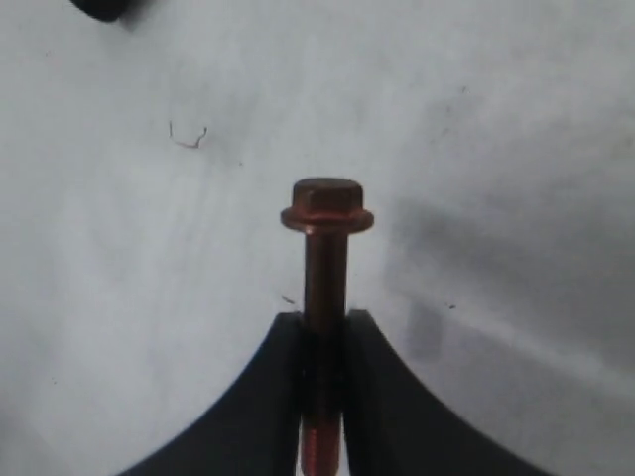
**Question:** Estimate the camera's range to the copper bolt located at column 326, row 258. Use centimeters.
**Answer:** 9.9

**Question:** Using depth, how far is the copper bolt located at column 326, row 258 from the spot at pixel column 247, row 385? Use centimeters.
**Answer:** 2.9

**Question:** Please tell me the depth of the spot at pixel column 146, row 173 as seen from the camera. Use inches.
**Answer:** 7.2

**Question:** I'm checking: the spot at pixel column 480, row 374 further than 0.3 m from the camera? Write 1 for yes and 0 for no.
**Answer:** 0

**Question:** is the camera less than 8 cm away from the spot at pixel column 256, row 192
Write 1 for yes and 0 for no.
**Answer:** 0

